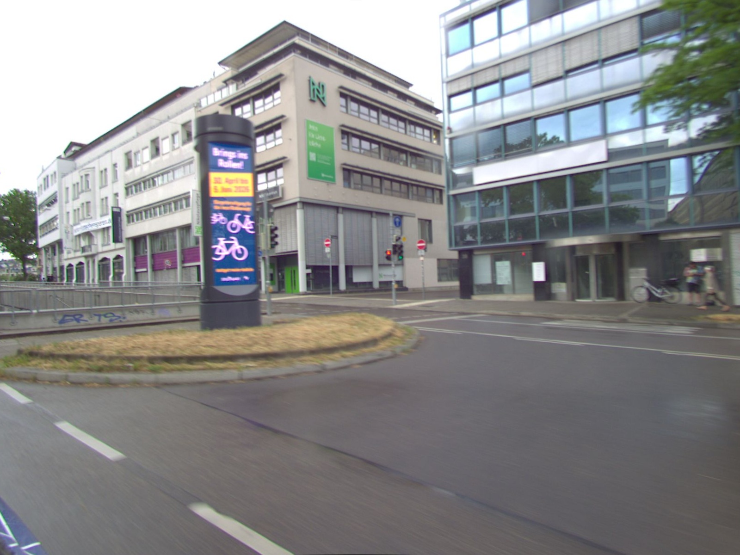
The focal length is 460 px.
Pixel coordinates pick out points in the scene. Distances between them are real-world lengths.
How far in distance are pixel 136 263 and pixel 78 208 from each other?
17132 millimetres

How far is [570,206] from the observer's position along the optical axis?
2187 centimetres

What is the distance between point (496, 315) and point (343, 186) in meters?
21.2

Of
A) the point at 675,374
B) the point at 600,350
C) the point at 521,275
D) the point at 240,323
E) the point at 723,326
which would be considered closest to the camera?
the point at 675,374

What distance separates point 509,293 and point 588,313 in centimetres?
1148

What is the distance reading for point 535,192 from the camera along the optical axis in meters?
22.9

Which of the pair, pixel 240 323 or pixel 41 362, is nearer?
pixel 41 362

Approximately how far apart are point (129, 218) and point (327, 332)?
49341 millimetres

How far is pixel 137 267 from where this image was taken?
5190 cm

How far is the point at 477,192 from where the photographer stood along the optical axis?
977 inches

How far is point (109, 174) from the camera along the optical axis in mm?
54344

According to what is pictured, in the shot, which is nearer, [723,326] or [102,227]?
[723,326]

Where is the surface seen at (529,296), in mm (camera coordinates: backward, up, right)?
(-23676, -925, 8104)

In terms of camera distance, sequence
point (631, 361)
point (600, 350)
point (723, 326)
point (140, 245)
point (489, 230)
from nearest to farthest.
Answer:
point (631, 361) < point (600, 350) < point (723, 326) < point (489, 230) < point (140, 245)

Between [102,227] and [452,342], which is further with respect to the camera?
[102,227]

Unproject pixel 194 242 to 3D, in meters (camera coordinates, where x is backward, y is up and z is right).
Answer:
(-44.87, 3.36, -17.28)

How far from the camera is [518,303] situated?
76.1 ft

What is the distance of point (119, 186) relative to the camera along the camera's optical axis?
52603mm

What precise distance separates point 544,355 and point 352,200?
30069 mm

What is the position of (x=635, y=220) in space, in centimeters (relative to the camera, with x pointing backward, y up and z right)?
(-2033, 241, 1152)

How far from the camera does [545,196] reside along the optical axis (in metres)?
23.6

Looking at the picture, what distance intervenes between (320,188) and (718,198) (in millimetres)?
24340

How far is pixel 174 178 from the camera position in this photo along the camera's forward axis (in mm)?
45148
